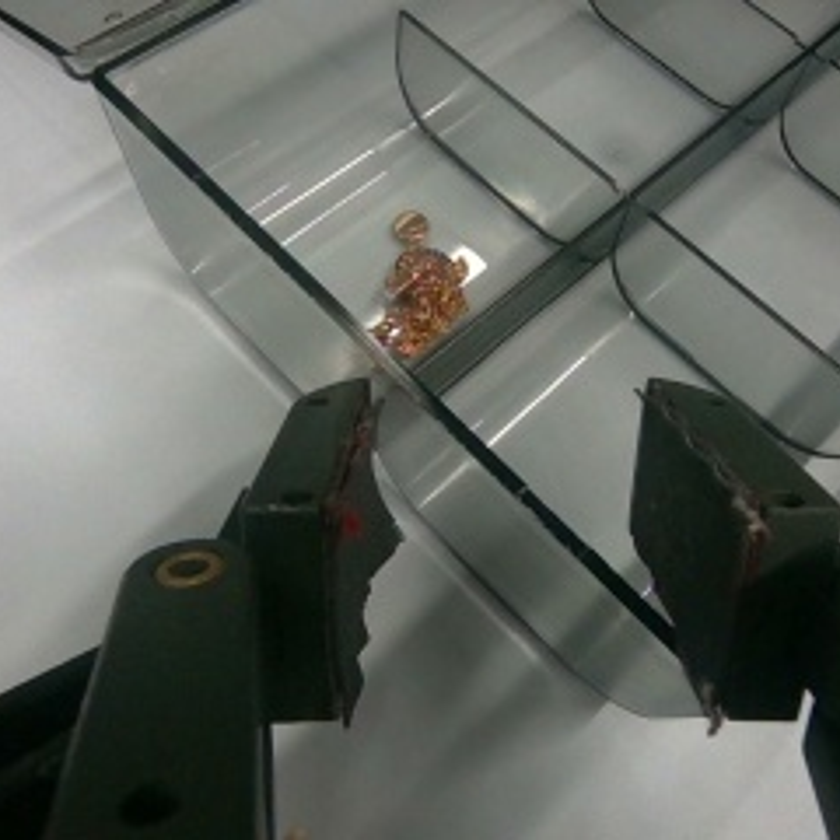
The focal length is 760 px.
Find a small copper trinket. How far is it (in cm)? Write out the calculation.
Position in the image: (425, 302)
Opposite edges: (386, 279), (465, 294)
Apparent size = √((465 - 386)² + (294 - 279)²) = 80 px
Actual size ≈ 1.6 cm
Depth = focal length · actual size / apparent size = 760 · 1.6 / 80 = 15.2 cm
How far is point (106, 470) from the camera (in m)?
0.134
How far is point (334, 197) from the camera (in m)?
0.158
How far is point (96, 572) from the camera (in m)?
0.127
